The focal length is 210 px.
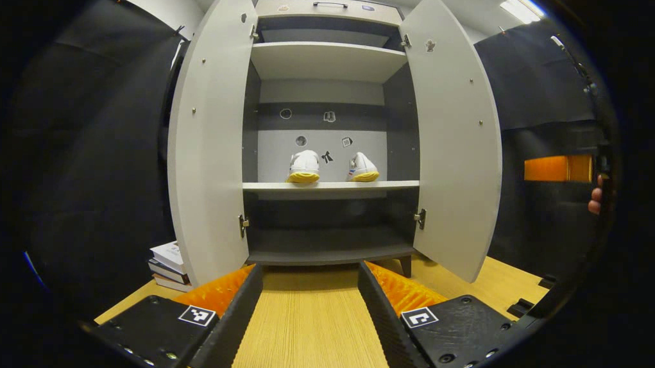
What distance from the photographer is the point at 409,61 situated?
47.9cm

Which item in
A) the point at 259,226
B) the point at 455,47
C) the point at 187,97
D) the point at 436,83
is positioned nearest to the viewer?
the point at 187,97

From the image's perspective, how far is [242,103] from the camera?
0.444m

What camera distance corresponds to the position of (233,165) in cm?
41.0

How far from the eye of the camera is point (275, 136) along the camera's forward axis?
2.289ft

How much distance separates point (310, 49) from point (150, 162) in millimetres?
867

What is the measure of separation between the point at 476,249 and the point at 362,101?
67.1 cm

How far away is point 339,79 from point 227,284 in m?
0.793

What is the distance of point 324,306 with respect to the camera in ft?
1.394

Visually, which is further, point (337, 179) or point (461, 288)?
point (337, 179)

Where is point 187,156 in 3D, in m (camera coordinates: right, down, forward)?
(-0.188, -0.041, 0.229)

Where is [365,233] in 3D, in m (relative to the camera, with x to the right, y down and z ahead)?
(0.126, 0.185, 0.656)

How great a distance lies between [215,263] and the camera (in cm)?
29.2

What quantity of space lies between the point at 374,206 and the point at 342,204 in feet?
0.435

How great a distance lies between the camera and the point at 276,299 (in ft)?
1.456

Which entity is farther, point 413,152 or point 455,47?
point 413,152

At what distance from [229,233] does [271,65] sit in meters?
0.588

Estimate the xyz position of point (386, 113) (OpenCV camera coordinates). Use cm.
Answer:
(22.6, -30.0, 71.4)

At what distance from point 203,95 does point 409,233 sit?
0.625m

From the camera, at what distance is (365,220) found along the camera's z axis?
78.5 centimetres

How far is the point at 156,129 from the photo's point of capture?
2.304ft

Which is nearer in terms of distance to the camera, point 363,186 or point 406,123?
point 363,186

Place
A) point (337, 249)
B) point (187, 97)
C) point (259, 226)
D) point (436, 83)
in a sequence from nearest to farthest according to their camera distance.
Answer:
1. point (187, 97)
2. point (436, 83)
3. point (337, 249)
4. point (259, 226)
